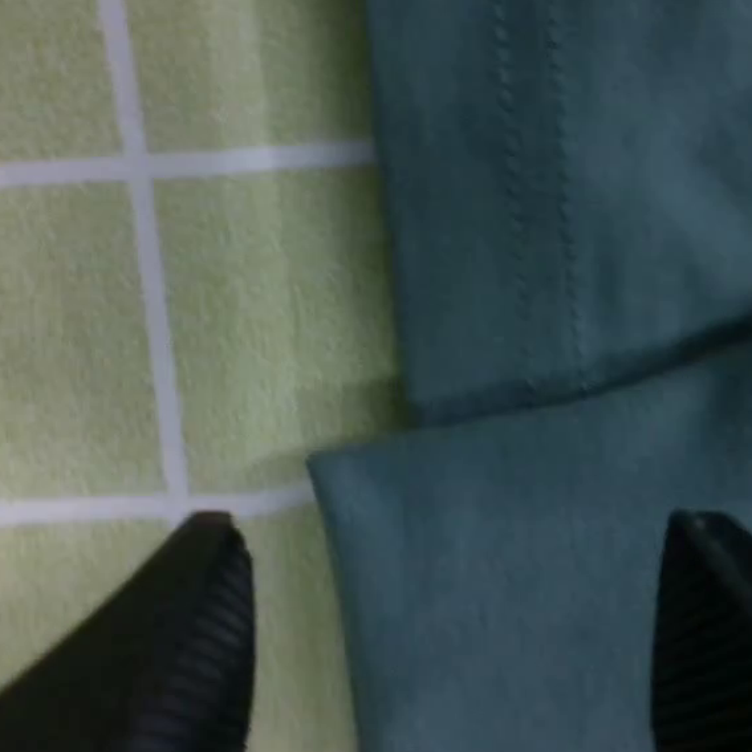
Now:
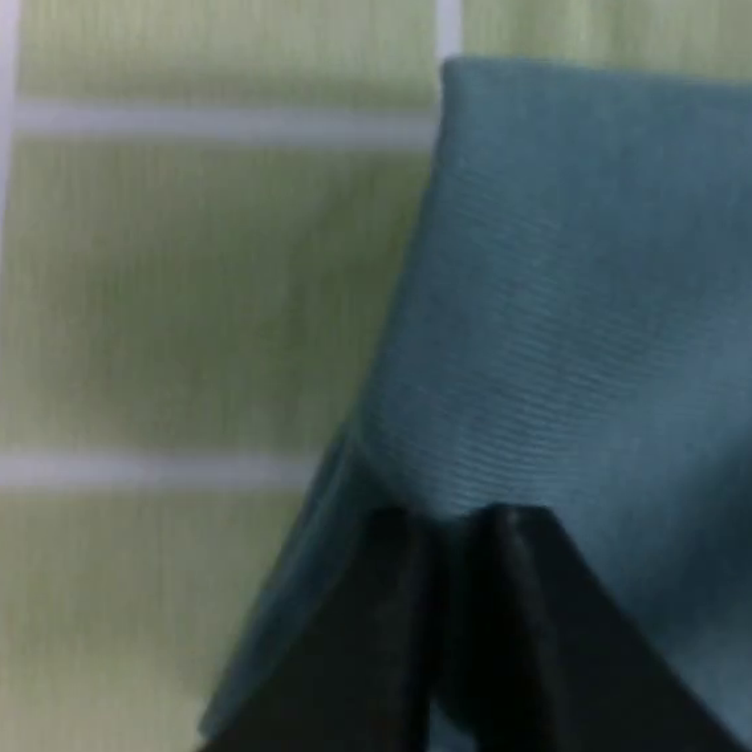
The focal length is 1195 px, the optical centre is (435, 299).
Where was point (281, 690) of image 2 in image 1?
on the gripper
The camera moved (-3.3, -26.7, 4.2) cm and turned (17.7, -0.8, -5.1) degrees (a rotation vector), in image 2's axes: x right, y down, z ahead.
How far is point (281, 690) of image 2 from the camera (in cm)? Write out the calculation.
In image 1: it moves with the camera, so can't triangulate
Depth by eye ≈ 8.2 cm
